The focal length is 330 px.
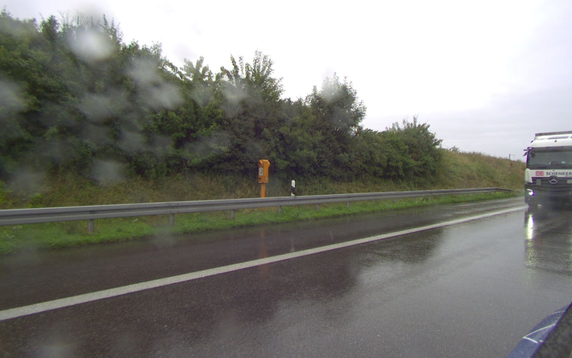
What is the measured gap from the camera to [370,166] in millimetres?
21801

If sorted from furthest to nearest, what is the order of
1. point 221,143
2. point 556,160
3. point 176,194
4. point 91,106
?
1. point 556,160
2. point 221,143
3. point 176,194
4. point 91,106

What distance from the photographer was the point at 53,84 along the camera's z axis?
980 centimetres

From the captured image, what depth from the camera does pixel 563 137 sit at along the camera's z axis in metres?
17.1

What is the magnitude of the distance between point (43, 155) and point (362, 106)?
17367 millimetres

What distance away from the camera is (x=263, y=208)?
12299 millimetres

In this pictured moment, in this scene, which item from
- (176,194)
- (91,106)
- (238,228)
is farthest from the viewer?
(176,194)

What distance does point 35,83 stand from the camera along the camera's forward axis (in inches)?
400

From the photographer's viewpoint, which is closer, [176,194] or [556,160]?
[176,194]

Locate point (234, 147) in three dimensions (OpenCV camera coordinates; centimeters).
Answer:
(-236, -138, 1484)

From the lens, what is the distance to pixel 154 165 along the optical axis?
12995 millimetres

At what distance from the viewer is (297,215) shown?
38.0 ft

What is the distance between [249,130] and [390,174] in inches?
507

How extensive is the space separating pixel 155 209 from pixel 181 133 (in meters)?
5.41

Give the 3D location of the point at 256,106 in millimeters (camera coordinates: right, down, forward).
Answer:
(-1472, -3478, 16342)

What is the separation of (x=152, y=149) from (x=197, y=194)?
254 centimetres

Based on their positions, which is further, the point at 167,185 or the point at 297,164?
the point at 297,164

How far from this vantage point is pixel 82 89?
424 inches

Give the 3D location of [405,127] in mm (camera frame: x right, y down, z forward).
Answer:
(10422, -4291, 29260)

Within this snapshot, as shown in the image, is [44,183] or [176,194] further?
[176,194]

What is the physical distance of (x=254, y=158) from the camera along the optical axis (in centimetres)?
1579

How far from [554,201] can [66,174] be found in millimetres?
21648

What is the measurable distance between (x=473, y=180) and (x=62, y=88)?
35575 mm
